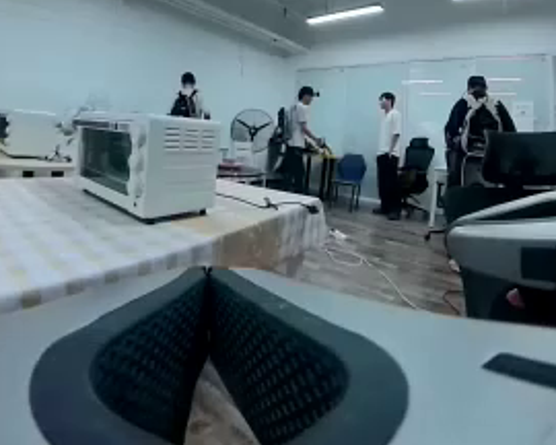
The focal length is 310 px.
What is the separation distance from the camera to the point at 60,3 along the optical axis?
260.1 centimetres

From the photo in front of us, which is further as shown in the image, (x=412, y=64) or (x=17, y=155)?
(x=412, y=64)

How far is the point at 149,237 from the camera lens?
26.84 inches

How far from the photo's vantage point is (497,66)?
4.62 meters

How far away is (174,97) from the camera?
446.0 centimetres

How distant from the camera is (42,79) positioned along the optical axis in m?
2.81

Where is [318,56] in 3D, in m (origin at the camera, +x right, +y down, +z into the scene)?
(1.003, -3.499, 6.159)

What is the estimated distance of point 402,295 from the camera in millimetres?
2536

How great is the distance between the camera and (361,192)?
20.220ft

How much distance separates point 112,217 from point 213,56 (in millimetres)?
5033

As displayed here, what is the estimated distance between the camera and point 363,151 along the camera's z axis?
6.00 m

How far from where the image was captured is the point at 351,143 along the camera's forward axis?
240.02 inches

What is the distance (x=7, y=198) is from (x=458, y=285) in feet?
10.26

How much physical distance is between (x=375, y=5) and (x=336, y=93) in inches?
85.09

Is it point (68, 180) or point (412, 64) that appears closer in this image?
point (68, 180)

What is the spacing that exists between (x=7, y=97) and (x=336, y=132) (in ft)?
18.80

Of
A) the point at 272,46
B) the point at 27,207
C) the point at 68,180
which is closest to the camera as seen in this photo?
the point at 27,207

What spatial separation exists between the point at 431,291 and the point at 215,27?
5.06 metres

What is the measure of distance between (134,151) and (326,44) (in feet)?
21.52

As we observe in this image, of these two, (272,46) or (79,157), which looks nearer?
(79,157)

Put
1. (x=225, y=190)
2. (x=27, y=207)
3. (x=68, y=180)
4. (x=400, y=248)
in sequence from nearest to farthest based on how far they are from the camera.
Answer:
(x=27, y=207) → (x=68, y=180) → (x=225, y=190) → (x=400, y=248)

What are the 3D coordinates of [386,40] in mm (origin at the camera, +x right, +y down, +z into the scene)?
(2301, -3398, 5422)

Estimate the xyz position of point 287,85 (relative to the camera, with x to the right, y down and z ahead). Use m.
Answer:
(0.304, -3.117, 6.783)
